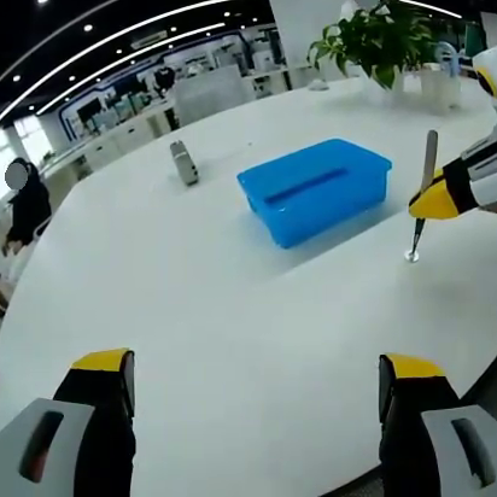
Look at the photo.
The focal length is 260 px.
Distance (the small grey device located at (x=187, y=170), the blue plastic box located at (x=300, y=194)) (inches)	9
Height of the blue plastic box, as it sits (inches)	2
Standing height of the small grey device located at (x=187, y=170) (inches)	3
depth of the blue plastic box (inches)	14
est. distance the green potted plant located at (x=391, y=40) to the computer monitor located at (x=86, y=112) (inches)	198
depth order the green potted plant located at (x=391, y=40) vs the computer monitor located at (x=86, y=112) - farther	computer monitor
